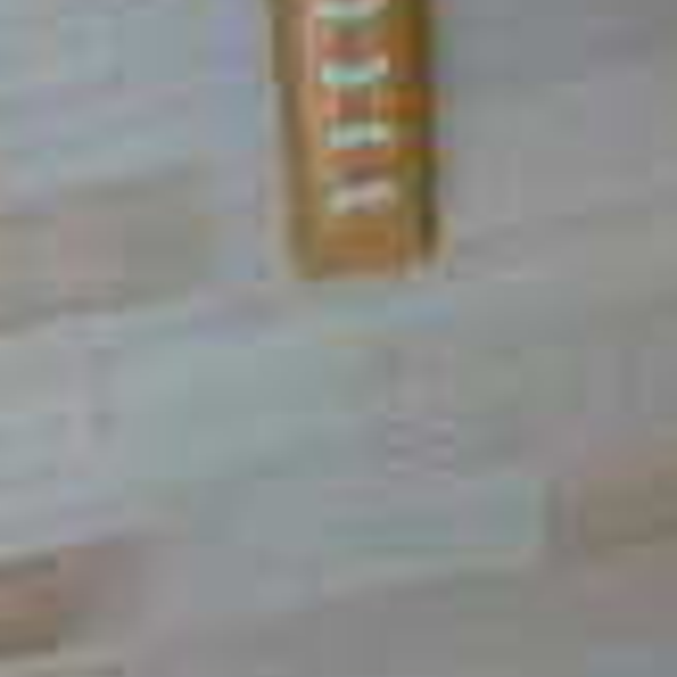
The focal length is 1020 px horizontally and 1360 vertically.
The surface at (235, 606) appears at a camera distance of 40.4 cm.
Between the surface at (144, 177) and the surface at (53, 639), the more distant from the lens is the surface at (53, 639).
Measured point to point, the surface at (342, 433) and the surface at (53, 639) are 13.6 cm apart.
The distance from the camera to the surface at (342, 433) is 37.7 cm.
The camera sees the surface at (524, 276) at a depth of 35.6 cm.
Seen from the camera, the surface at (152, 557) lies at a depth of 39.5 cm.
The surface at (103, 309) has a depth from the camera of 35.9 cm.
